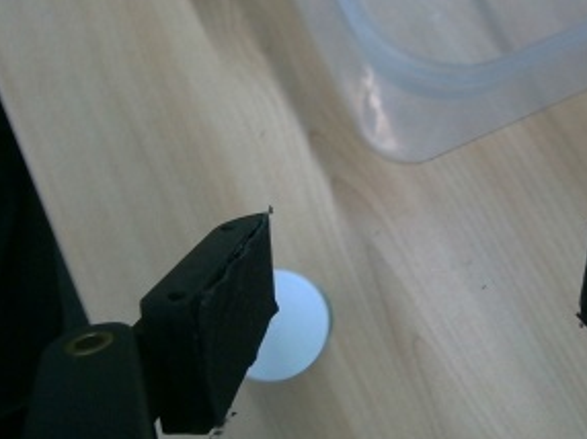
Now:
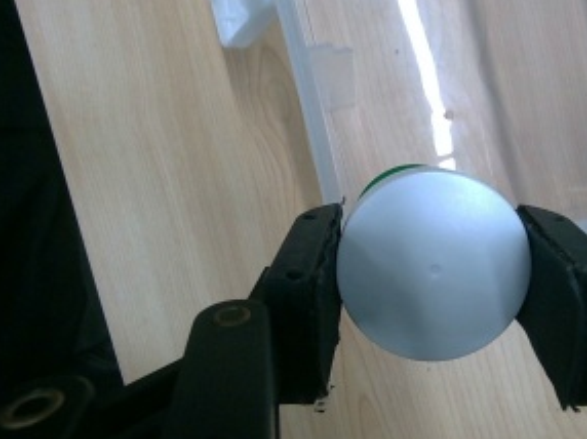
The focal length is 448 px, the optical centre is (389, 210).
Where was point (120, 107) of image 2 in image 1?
[81, 67]
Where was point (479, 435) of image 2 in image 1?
[563, 356]
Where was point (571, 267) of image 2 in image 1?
on the gripper
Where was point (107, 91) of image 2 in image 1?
[65, 53]
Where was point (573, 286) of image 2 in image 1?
on the gripper
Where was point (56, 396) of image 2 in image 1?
on the gripper
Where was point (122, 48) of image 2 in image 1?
[78, 9]
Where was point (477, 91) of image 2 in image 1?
out of view
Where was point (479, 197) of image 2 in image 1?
moved
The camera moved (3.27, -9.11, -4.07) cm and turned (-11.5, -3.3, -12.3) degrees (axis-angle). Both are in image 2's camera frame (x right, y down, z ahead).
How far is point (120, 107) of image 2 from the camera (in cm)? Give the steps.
Same point in image 1: (81, 67)
Lens distortion: small
With the camera's turn undone = (81, 67) rotated by (11.5, 3.3, 12.3) degrees = (137, -99)
Disparity in y = -99 - 107 = -206 px
Pixels from centre = -99 - 210 = -309 px
Depth = (focal length · move down - pixels from centre · move ahead) / disparity = (448 · (-9.11) - (-309) · (-4.07)) / (-206) = (-4081.28 - 1257.63) / (-206) = -5338.91 / (-206) = 25.9 cm
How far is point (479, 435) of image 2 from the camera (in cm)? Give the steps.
Same point in image 1: (563, 356)
Lens distortion: small
With the camera's turn undone = (563, 356) rotated by (11.5, 3.3, 12.3) degrees = (558, 299)
Disparity in y = 299 - 435 = -136 px
Pixels from centre = 299 - 210 = 89 px
Depth = (focal length · move down - pixels from centre · move ahead) / disparity = (448 · (-9.11) - 89 · (-4.07)) / (-136) = (-4081.28 - (-362.23)) / (-136) = -3719.05 / (-136) = 27.3 cm
